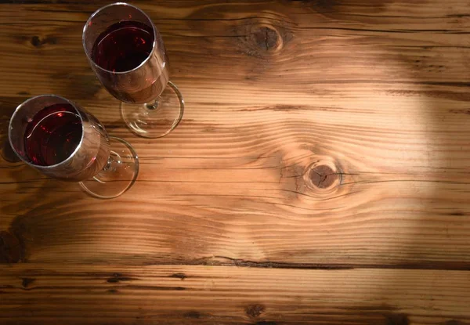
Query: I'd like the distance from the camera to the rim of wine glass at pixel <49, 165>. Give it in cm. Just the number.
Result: 65.4
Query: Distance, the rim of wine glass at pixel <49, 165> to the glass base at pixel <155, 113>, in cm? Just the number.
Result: 13.9
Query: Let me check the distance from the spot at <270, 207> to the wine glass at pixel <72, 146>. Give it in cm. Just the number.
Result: 20.9
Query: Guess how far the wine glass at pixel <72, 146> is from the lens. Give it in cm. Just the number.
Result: 66.5
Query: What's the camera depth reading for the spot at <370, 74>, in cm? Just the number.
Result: 74.9
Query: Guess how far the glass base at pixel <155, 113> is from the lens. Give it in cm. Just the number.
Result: 74.7
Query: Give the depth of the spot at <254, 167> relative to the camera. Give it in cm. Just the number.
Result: 73.1
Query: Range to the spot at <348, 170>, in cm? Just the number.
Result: 73.1
